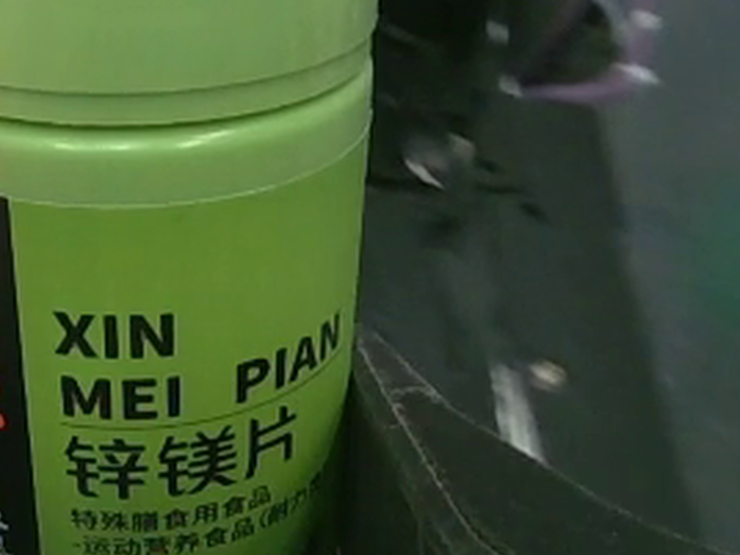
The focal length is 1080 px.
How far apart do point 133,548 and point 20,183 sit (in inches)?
1.64

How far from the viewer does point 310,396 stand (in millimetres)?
112

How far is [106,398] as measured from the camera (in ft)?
0.33

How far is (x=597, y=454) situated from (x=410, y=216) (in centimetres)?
11.4

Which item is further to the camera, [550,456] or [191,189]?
[550,456]

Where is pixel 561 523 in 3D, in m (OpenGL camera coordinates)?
(0.014, -0.018, -0.085)

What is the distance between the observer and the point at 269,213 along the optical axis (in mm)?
95

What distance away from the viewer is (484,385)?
0.41 metres

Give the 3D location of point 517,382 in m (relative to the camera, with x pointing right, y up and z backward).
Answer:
(0.053, -0.038, -0.416)

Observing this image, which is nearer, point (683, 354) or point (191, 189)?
point (191, 189)

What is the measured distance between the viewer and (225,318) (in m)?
0.10

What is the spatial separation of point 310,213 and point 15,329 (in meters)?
0.03

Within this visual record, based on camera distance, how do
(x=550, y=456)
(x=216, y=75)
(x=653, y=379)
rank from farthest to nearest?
(x=653, y=379) → (x=550, y=456) → (x=216, y=75)

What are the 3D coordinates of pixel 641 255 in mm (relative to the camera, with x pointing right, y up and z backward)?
(110, 10, -466)

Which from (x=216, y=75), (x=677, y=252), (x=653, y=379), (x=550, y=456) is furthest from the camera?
(x=677, y=252)

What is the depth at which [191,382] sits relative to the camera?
0.10 metres

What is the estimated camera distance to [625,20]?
543 mm

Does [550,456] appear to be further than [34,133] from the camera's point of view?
Yes

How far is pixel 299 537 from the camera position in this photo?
0.400 feet

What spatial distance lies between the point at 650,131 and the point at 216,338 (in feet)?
1.43

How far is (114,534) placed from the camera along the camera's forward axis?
108 millimetres
